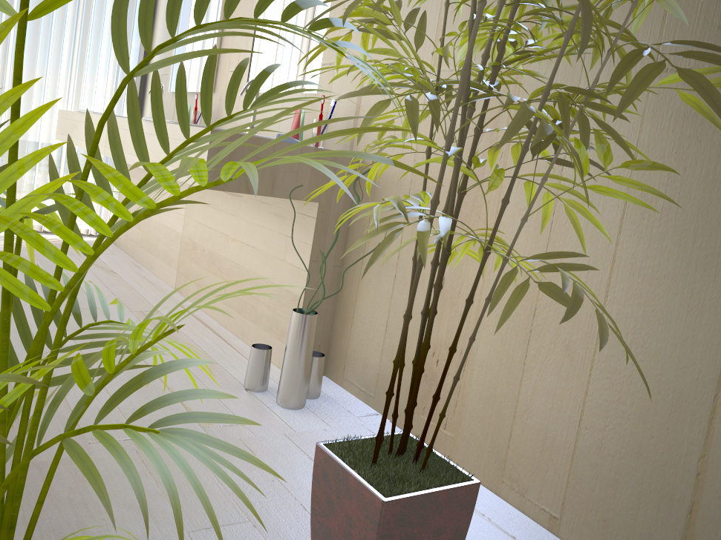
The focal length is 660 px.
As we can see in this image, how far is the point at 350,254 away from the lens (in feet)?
7.28

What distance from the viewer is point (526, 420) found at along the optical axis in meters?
1.58

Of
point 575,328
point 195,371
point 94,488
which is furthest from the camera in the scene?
point 195,371

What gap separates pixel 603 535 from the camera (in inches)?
55.3

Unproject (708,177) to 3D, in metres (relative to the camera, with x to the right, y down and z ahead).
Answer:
(0.66, -0.18, 1.24)

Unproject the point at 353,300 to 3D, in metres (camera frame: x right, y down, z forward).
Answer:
(-0.02, 0.10, 2.19)

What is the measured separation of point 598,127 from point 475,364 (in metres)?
0.67

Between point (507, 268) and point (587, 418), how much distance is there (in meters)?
0.40

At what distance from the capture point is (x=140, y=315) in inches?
105

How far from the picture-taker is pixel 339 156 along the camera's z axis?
1.58 ft

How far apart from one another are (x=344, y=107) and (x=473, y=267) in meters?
0.86

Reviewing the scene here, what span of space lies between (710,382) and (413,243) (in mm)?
922

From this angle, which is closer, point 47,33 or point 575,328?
point 575,328

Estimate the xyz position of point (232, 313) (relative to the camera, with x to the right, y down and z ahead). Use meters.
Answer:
(-0.51, 0.17, 2.64)

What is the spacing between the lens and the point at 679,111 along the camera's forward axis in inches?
50.8

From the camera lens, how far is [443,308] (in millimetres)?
1831

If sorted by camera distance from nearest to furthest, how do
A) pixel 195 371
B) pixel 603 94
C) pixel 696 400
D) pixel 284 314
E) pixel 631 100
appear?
1. pixel 631 100
2. pixel 603 94
3. pixel 696 400
4. pixel 195 371
5. pixel 284 314

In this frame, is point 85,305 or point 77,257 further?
point 77,257

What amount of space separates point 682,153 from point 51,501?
4.64ft

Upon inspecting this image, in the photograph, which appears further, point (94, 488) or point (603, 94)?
point (603, 94)

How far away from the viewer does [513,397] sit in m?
1.62

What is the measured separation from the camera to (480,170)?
1733 millimetres

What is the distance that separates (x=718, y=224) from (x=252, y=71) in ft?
7.28
